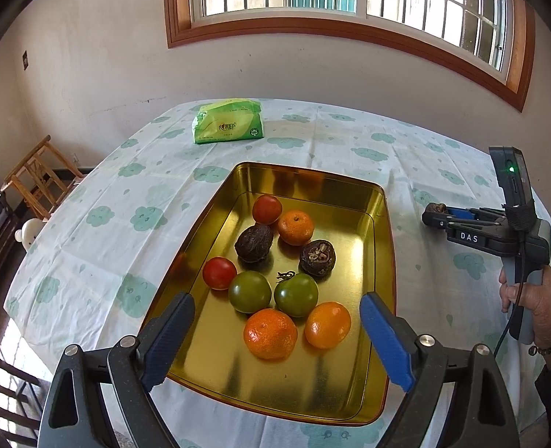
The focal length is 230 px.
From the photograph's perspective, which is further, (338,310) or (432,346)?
(338,310)

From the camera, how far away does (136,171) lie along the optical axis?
35.1 centimetres

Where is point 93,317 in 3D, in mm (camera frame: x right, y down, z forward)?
(-200, 100, 171)

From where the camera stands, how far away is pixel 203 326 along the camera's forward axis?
17.9 cm

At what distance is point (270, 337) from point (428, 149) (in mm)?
525

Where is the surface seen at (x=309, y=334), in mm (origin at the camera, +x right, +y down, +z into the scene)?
(26, 85, 157)

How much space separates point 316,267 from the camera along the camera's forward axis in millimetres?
203

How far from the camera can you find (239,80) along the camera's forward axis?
0.751 m

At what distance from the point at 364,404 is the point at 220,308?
15.2 centimetres

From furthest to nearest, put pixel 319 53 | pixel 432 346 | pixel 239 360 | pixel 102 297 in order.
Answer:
pixel 319 53, pixel 102 297, pixel 239 360, pixel 432 346

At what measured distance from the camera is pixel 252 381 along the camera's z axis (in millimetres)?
147

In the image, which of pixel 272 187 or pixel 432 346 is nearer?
pixel 432 346

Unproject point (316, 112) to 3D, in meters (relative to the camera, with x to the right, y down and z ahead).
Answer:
(0.102, -0.283, 0.514)

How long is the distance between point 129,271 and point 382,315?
0.818ft

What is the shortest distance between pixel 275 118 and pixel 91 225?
1.428 feet

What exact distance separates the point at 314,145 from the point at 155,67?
0.917 m

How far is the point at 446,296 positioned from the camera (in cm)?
18.8

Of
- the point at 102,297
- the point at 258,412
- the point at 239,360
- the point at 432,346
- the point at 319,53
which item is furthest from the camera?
the point at 319,53

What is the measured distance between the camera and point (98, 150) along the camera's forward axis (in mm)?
1171

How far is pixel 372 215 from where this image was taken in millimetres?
256

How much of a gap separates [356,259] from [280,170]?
0.133 meters

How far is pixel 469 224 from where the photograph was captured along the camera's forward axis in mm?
168
